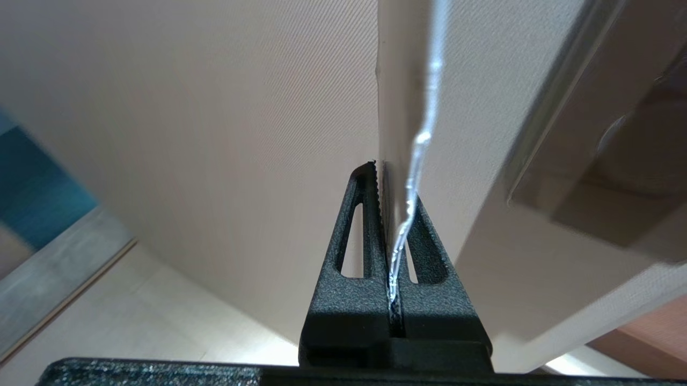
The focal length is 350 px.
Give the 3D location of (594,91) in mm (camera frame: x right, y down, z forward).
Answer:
(78, -32, 107)

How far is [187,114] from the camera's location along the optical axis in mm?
281

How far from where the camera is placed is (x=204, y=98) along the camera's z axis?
0.25 m

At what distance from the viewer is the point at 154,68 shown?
0.839ft

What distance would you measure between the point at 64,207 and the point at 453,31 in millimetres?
1526

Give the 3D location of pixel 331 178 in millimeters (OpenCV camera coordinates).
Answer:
(-10, -11, 241)

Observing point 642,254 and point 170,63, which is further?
point 170,63

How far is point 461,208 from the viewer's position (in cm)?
19.5

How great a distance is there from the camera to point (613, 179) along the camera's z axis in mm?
121

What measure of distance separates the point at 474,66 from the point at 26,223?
5.229 ft

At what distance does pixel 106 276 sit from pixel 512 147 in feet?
4.11

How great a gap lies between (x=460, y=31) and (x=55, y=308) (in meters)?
1.31

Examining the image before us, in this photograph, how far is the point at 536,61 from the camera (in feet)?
0.39

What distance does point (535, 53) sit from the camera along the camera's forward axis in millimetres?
118

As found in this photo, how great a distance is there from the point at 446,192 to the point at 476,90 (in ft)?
0.22

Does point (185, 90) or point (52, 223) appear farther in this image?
point (52, 223)

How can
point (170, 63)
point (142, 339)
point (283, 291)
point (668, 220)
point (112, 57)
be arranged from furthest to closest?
point (142, 339) → point (283, 291) → point (112, 57) → point (170, 63) → point (668, 220)

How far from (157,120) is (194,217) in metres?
0.21

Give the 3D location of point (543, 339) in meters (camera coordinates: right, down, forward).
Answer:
(0.147, 0.107, 0.254)

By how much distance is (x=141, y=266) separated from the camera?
1085 mm

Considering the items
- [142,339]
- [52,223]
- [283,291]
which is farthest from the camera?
[52,223]

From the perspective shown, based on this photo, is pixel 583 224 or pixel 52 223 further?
pixel 52 223

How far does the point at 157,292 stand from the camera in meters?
1.03
